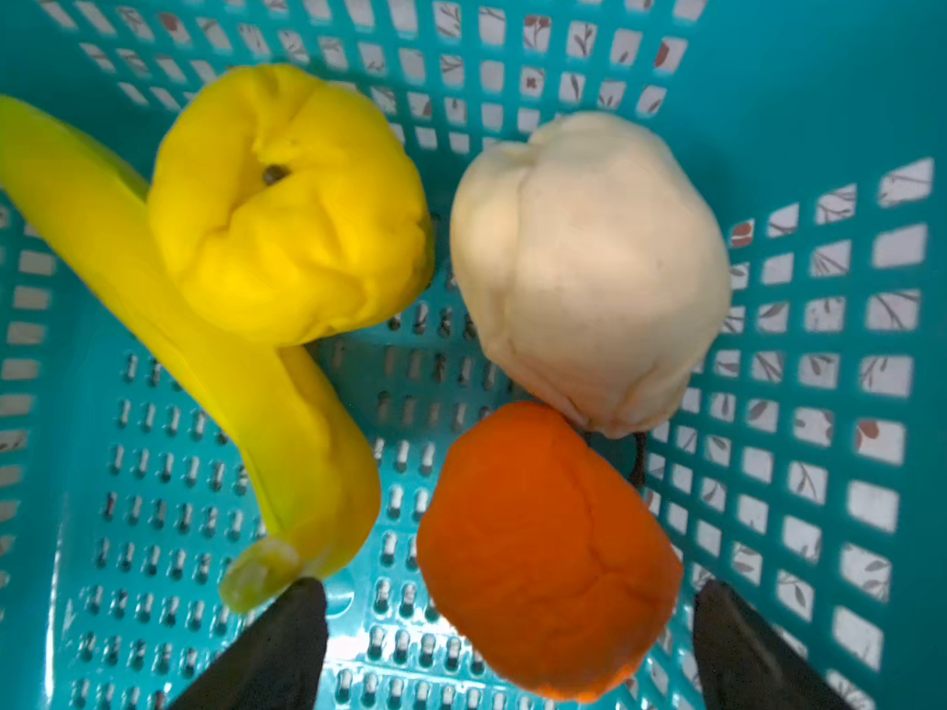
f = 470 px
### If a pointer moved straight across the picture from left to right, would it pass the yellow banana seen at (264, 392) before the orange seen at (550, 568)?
yes

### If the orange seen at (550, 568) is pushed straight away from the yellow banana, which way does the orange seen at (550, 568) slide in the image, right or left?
right

